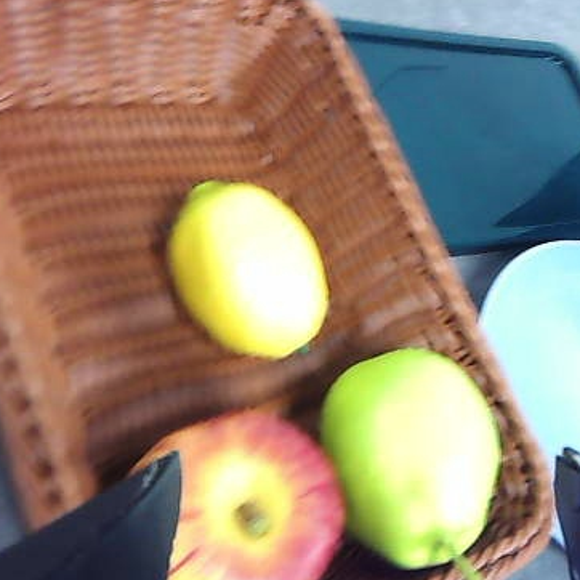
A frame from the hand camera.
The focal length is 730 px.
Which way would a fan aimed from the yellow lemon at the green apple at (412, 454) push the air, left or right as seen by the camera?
Right
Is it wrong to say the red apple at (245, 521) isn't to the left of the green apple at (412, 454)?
Yes
